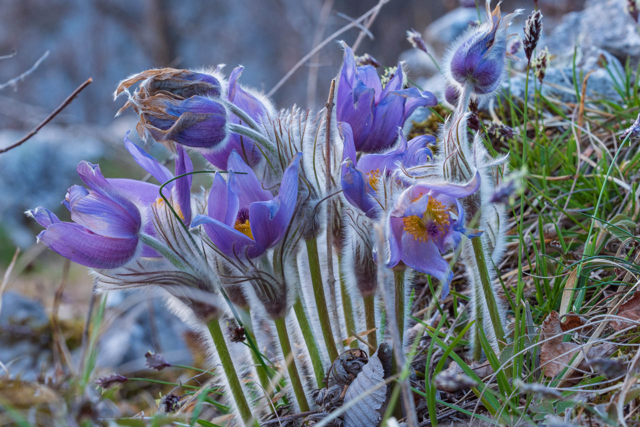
Taking depth into account, the closed flower bud seen at (x=177, y=108) and the purple pasque flower seen at (x=429, y=227) are 0.117 m apart.
Taking depth into account, the hairy flower stem seen at (x=321, y=298) and the spot at (x=496, y=59) are 0.133 m apart.
Taking depth into account, the purple petal seen at (x=89, y=246) and the brown dried leaf seen at (x=564, y=350) are 0.211 m apart.
